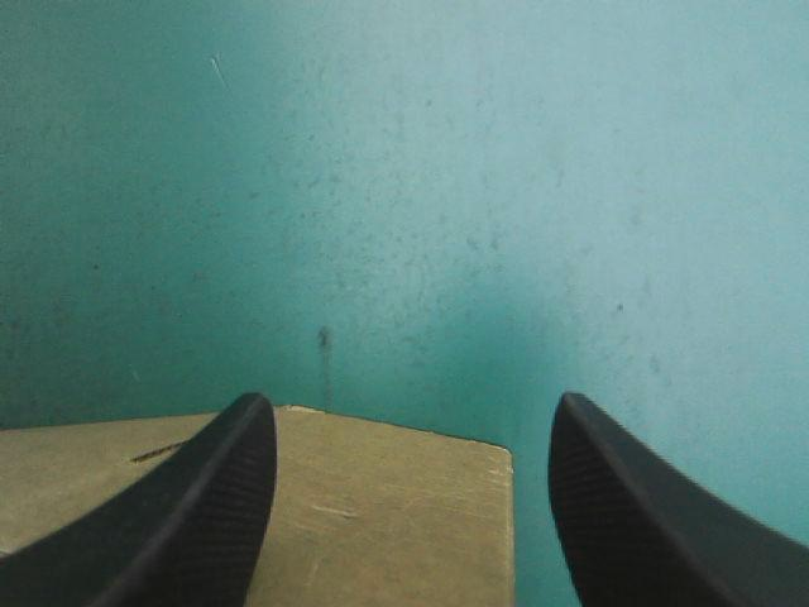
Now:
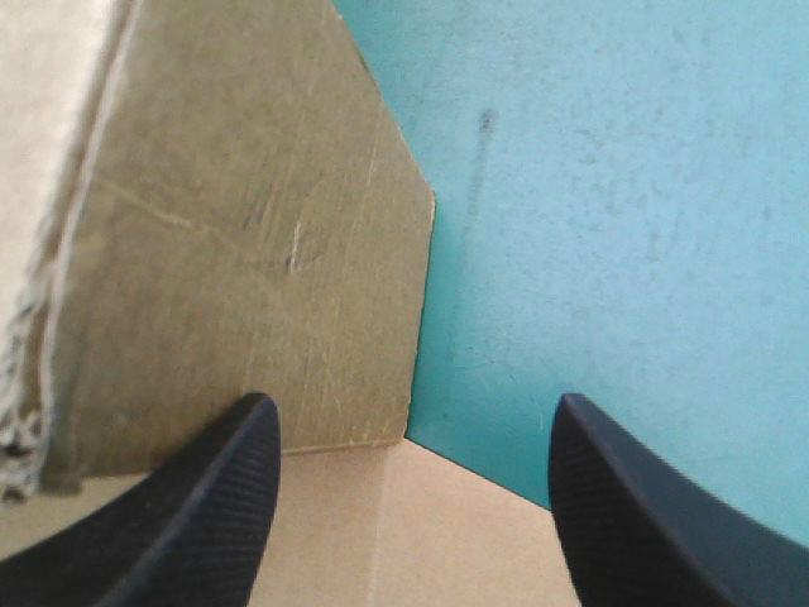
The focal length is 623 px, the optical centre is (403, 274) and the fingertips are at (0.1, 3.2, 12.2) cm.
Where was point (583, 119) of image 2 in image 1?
[406, 327]
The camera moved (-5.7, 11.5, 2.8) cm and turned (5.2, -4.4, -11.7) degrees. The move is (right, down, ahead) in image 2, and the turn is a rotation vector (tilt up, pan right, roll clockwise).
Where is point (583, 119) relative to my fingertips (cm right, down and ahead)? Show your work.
Same point in image 1: (406, 327)
Lens distortion: small
Corrected for the turn = (406, 327) rotated by (-5.2, 4.4, 11.7) degrees = (437, 389)
Shift in y = 389 - 119 = 270 px
Pixels from centre = 389 - 274 = 115 px
Depth = (focal length * move down - pixels from centre * move ahead) / shift = (623 * 11.5 - 115 * 2.8) / 270 = (7164.5 - 322) / 270 = 6842.5 / 270 = 25.3 cm
Right of the camera = (x - centre x) * depth / focal length = (583 - 403) * 25.3 / 623 = 7.3 cm
Down from the camera = (y - centre y) * depth / focal length = (119 - 274) * 25.3 / 623 = -6.3 cm
From the fingertips = (right, down, depth) - fingertips = (7.3, -6.3, 25.3) - (0.1, 3.2, 12.2) = (7.2, -9.5, 13.1) cm
Between the fingers? no
